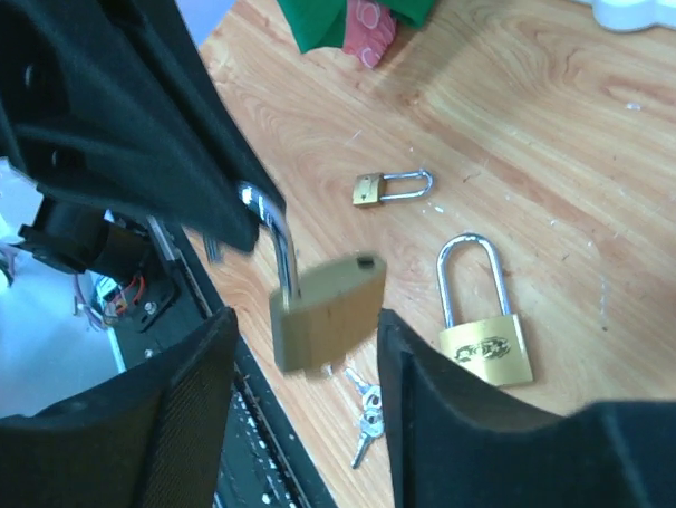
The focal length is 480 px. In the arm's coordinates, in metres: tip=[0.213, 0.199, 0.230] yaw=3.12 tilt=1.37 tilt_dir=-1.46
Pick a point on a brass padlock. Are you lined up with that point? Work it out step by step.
Brass padlock: at (327, 300)
Spot straight below the gripper: (492, 412)
Offset right in the picture: about -0.005 m
Offset up in the picture: about 0.013 m
Picture right, in the arm's axes = (cos(yaw), sin(yaw)) = (cos(3.12), sin(3.12)) = (-1.000, 0.022)
Picture up, in the arm's axes = (-sin(yaw), cos(yaw)) = (-0.022, -1.000)
Move = offset right * picture right + offset up * picture up = -0.005 * (-1.000, 0.022) + 0.013 * (-0.022, -1.000) = (0.005, -0.013) m
Target = tip + move = (0.213, 0.199) + (0.005, -0.013) = (0.218, 0.186) m
Length of the move = sqrt(0.005^2 + (-0.013)^2) = 0.014 m
Lined up (within 0.02 m)? 0.014 < 0.02, so yes
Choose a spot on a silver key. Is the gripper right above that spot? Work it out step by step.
Silver key: at (369, 423)
Spot straight below the gripper: (492, 412)
Offset right in the picture: about -0.091 m
Offset up in the picture: about -0.001 m
Picture right, in the arm's axes = (cos(yaw), sin(yaw)) = (cos(3.12), sin(3.12)) = (-1.000, 0.022)
Picture up, in the arm's axes = (-sin(yaw), cos(yaw)) = (-0.022, -1.000)
Move = offset right * picture right + offset up * picture up = -0.091 * (-1.000, 0.022) + (-0.001) * (-0.022, -1.000) = (0.091, -0.001) m
Target = tip + move = (0.213, 0.199) + (0.091, -0.001) = (0.304, 0.198) m
Length of the move = sqrt(0.091^2 + (-0.001)^2) = 0.091 m
Lined up (within 0.02 m)? 0.091 >= 0.02, so no
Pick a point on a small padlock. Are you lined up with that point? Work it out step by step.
Small padlock: at (369, 197)
Spot straight below the gripper: (492, 412)
Offset right in the picture: about -0.076 m
Offset up in the picture: about 0.186 m
Picture right, in the arm's axes = (cos(yaw), sin(yaw)) = (cos(3.12), sin(3.12)) = (-1.000, 0.022)
Picture up, in the arm's axes = (-sin(yaw), cos(yaw)) = (-0.022, -1.000)
Move = offset right * picture right + offset up * picture up = -0.076 * (-1.000, 0.022) + 0.186 * (-0.022, -1.000) = (0.072, -0.188) m
Target = tip + move = (0.213, 0.199) + (0.072, -0.188) = (0.285, 0.011) m
Length of the move = sqrt(0.072^2 + (-0.188)^2) = 0.201 m
Lined up (within 0.02 m)? 0.201 >= 0.02, so no
